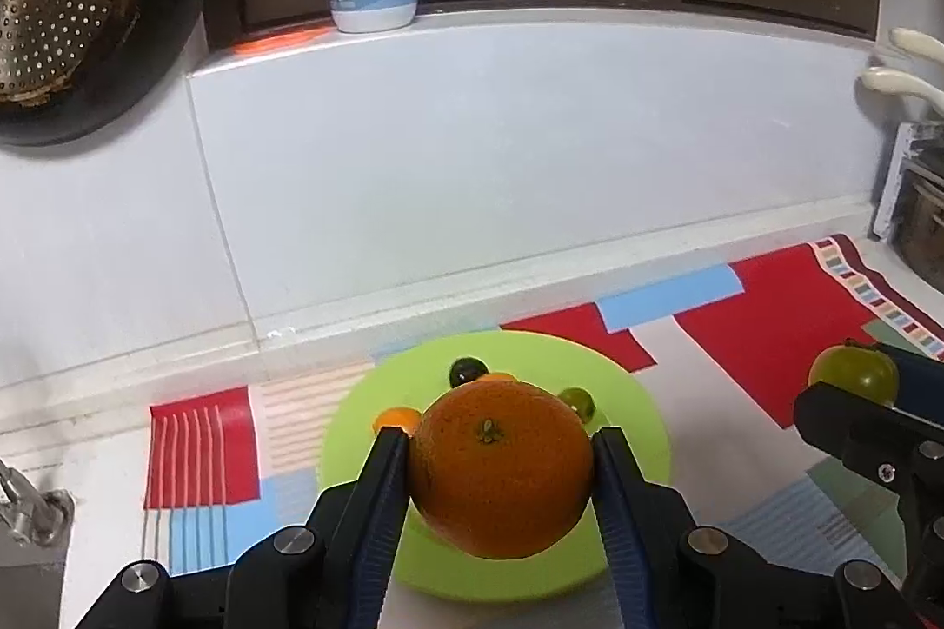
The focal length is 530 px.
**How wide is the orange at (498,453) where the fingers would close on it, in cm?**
about 3.7 centimetres

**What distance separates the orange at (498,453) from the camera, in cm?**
about 9.7 centimetres

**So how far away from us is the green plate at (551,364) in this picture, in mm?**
about 389 millimetres

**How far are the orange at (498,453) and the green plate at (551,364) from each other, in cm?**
about 29.4 centimetres

